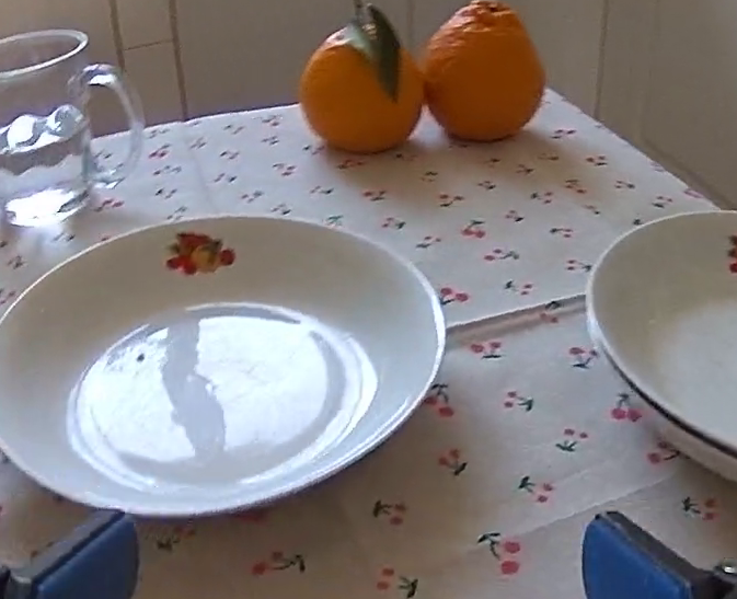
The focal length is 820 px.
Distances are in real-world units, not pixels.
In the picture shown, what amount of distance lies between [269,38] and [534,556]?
1.087 metres

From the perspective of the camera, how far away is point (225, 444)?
30.2cm

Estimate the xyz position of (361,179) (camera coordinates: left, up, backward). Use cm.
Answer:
(0.4, 7.2, -48.7)

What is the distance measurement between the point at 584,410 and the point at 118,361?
7.77 inches

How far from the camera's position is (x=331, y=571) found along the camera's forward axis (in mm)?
255

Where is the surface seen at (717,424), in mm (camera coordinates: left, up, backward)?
(-137, -48, -298)

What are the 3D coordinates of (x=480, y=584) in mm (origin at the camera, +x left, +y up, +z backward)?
(-36, -91, -248)

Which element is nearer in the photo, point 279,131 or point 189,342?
point 189,342

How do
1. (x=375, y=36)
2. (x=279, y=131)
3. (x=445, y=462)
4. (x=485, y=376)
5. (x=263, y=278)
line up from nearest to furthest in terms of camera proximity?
(x=445, y=462), (x=485, y=376), (x=263, y=278), (x=375, y=36), (x=279, y=131)

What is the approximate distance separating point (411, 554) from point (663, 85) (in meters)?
1.212

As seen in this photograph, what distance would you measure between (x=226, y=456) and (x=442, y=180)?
0.249m

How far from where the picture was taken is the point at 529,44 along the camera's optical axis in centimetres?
50.2

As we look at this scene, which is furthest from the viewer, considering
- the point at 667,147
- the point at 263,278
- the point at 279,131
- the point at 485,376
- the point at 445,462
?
the point at 667,147

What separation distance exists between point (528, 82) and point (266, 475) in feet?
1.080

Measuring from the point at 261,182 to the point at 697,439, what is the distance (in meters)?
0.312

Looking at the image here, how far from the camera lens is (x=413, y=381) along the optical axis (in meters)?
0.294

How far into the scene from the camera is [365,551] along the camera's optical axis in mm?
261

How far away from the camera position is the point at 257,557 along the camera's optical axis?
25.9 cm

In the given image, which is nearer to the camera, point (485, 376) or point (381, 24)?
point (485, 376)

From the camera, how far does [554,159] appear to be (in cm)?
51.3

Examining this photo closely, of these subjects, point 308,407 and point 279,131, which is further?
point 279,131

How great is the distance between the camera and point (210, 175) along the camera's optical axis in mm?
494

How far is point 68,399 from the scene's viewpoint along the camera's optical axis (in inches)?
12.61
